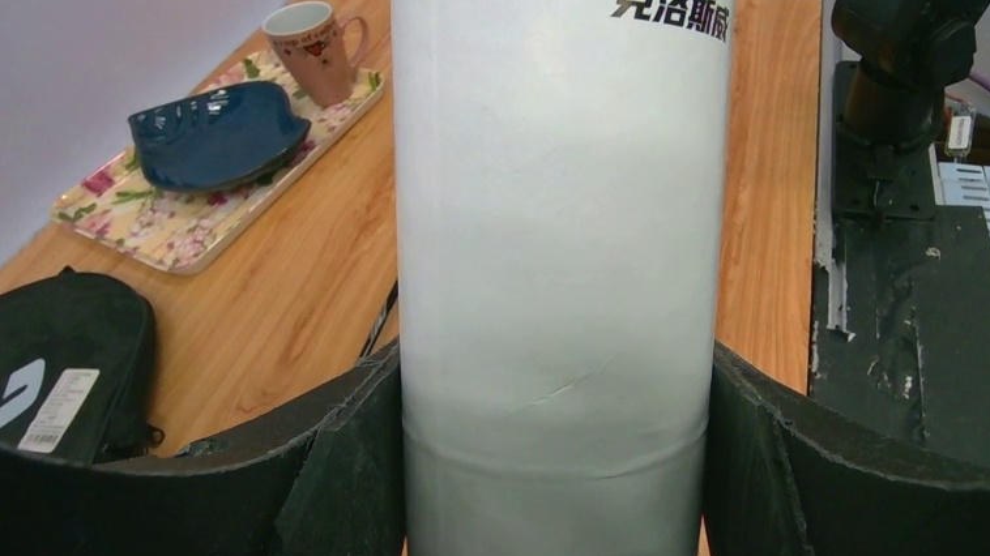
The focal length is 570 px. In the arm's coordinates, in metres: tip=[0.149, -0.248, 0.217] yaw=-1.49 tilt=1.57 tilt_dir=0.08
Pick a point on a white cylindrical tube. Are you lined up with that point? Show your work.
White cylindrical tube: at (563, 51)
Spot straight below the gripper: (558, 341)
Error right in the picture ≈ 0.015 m
Error up in the picture ≈ -0.006 m (measured in the arm's xy plane; from this camera angle, the point appears above the landing spot)
Picture right, in the arm's axes = (cos(yaw), sin(yaw)) = (cos(-1.49), sin(-1.49)) = (0.081, -0.997)
Picture up, in the arm's axes = (-sin(yaw), cos(yaw)) = (0.997, 0.081)
Move = error right × picture right + error up × picture up = 0.015 × (0.081, -0.997) + (-0.006) × (0.997, 0.081) = (-0.005, -0.015) m
New position = tip + move = (0.149, -0.248) + (-0.005, -0.015) = (0.144, -0.263) m
Distance to move = √((-0.005)² + (-0.015)²) = 0.016 m
Lined up (within 0.02 m)? 0.016 < 0.02, so yes
